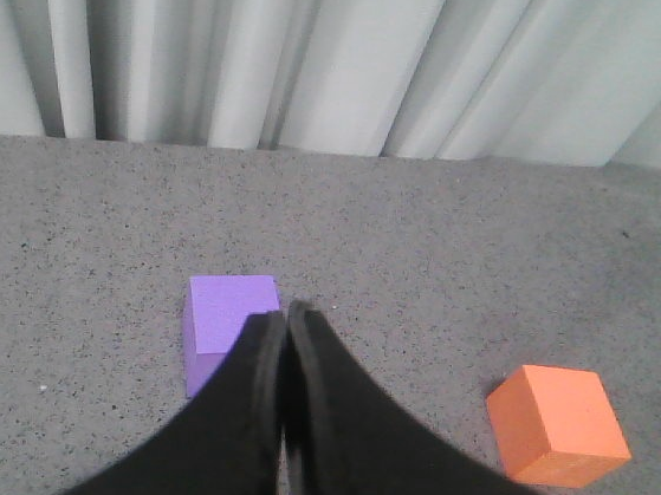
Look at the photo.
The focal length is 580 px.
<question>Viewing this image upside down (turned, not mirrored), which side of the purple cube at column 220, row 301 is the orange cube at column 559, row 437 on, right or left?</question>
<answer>left</answer>
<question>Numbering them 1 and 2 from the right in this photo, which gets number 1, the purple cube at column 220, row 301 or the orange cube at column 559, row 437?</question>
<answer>the orange cube</answer>
